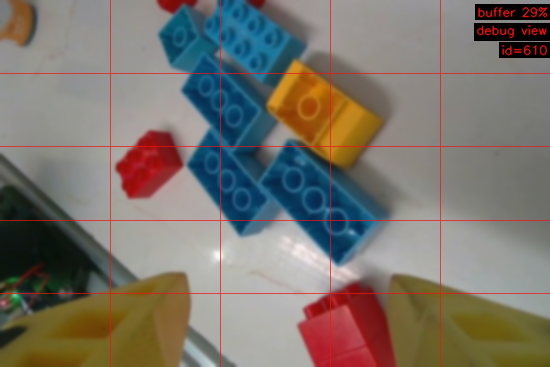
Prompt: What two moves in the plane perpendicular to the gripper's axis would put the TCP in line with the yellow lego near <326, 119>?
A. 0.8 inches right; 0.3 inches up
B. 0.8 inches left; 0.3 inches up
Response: A

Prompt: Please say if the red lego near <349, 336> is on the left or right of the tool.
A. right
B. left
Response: A

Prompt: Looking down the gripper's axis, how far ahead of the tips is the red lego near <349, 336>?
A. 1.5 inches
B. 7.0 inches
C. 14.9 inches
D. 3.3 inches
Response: A

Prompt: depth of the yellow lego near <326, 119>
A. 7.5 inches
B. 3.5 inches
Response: A

